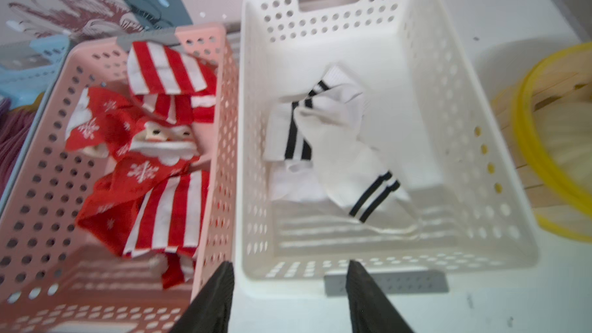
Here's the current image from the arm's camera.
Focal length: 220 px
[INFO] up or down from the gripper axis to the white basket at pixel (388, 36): up
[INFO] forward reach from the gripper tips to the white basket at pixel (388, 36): 27.8 cm
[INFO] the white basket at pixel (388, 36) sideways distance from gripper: 13.8 cm to the right
